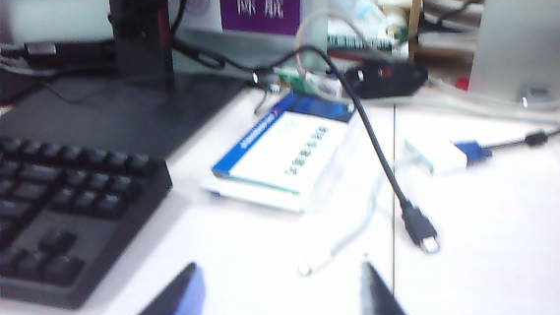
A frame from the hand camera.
Q1. What does the black plug at (418,225) measure lengthwise?
A1. 4.6 centimetres.

Q2. Could you tell me whether the black plug at (418,225) would fit into a gap 3.3 centimetres wide?
A2. Yes.

Q3. What's the z-distance of the black plug at (418,225) from the camera?
A3. 36.8 centimetres.

